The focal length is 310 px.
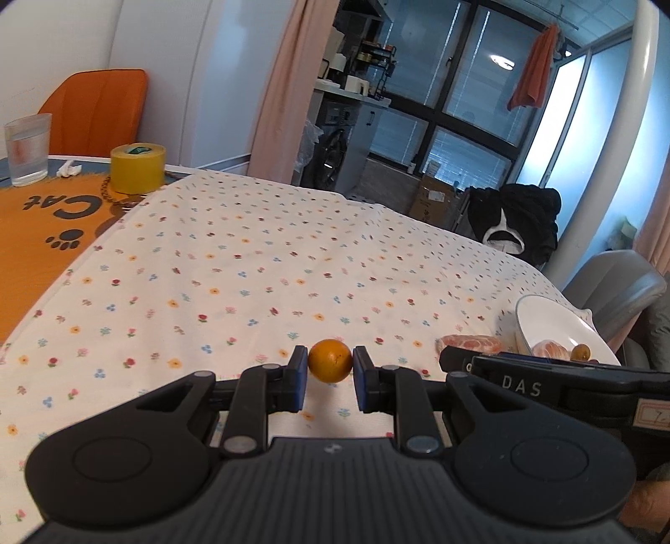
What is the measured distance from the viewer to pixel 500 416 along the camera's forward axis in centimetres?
6.3

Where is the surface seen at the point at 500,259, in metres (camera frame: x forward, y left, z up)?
(0.504, -0.305, 0.038)

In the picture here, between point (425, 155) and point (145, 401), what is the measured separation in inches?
112.30

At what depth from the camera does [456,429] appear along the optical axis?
7.5cm

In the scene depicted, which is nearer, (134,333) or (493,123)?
(134,333)

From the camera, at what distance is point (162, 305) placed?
0.20 meters

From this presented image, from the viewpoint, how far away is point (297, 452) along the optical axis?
5.7 cm

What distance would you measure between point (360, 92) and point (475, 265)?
1.74m

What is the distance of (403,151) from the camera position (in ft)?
8.61

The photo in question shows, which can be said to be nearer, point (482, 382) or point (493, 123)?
point (482, 382)

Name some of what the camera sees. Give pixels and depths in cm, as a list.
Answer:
- small orange fruit (330, 361): 13.8 cm

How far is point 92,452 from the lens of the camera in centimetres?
4.5

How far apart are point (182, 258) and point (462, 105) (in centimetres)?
277.8

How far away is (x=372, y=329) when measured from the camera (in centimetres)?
25.7

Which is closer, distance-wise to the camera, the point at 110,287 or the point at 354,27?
the point at 110,287

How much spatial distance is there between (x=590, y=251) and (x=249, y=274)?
55.21 inches

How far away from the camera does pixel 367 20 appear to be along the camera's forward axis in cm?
200.9

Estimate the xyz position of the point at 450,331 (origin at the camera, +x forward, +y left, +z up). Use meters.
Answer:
(0.284, -0.116, -0.050)
